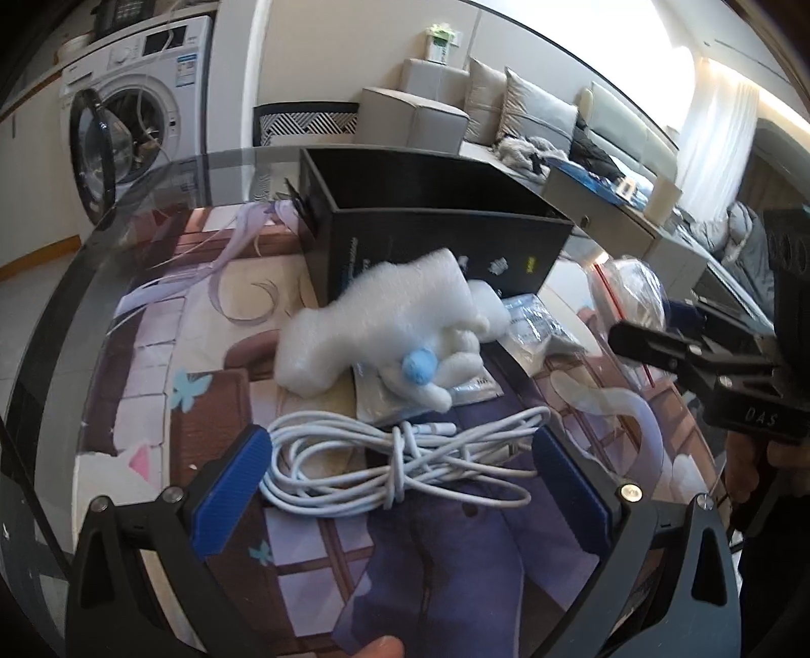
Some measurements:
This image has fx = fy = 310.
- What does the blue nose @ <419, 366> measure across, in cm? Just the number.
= 1.3
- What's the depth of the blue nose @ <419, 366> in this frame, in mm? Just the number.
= 116
